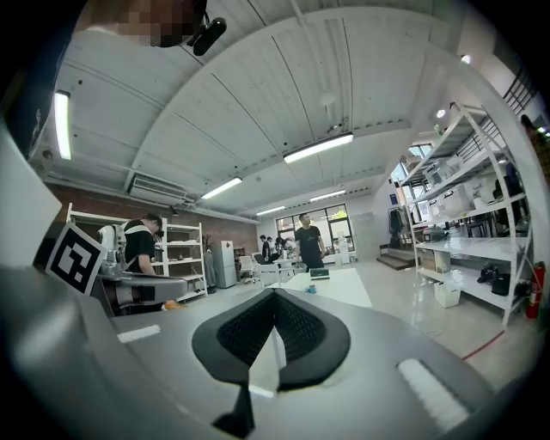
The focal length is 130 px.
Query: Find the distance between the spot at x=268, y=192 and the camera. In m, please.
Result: 4.06
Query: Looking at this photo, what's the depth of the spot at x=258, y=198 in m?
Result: 4.39
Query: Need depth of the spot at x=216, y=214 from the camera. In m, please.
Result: 4.06
